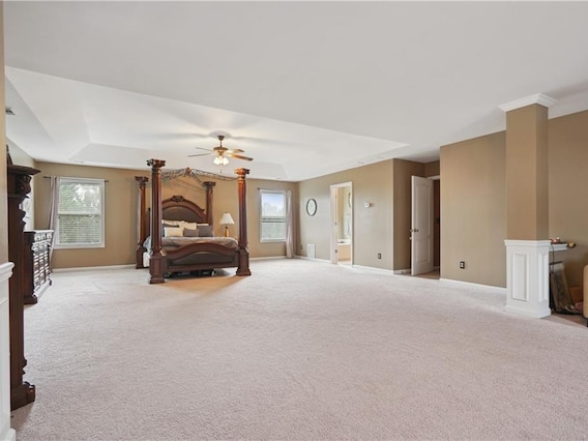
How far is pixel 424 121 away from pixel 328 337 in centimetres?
313

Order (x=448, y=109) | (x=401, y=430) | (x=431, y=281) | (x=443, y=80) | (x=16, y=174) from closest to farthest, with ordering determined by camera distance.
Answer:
(x=401, y=430), (x=16, y=174), (x=443, y=80), (x=448, y=109), (x=431, y=281)

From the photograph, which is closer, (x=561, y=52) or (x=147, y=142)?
(x=561, y=52)

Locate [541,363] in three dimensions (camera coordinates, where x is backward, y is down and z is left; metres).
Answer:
(-2.30, 1.03, -1.78)

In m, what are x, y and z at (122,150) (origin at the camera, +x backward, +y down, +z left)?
(-7.06, -1.50, 3.68)

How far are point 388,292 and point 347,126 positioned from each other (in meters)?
2.48

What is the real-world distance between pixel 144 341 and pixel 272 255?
6789mm

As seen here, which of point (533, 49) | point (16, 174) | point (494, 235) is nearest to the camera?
point (16, 174)

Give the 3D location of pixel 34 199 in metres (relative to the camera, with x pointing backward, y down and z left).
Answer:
(-6.83, -0.44, 5.36)

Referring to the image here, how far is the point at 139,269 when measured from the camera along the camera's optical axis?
7.53m

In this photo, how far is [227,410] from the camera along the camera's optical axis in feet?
5.83

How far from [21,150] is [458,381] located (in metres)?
7.42

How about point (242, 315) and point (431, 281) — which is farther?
point (431, 281)

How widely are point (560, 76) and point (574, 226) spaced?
1.92 meters

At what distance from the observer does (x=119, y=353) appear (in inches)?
101

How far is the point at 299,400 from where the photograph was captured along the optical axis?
6.12 ft

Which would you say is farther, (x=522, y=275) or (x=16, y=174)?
(x=522, y=275)

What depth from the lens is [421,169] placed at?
7.18 metres

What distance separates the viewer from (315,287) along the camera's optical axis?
526 cm

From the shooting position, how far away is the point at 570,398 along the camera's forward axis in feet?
6.07

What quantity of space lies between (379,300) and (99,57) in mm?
3939

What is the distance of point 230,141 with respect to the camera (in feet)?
20.4

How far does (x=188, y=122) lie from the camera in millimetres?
5094
